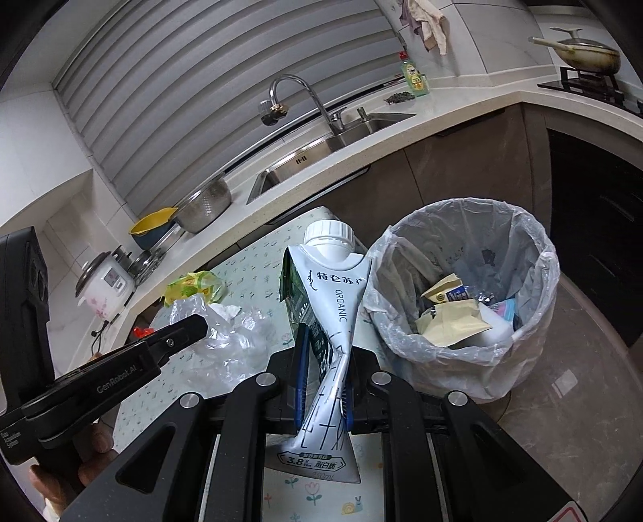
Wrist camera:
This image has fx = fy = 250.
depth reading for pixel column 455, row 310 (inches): 13
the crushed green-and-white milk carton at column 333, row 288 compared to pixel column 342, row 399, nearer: pixel column 342, row 399
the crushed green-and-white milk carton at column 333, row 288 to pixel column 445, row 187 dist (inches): 27
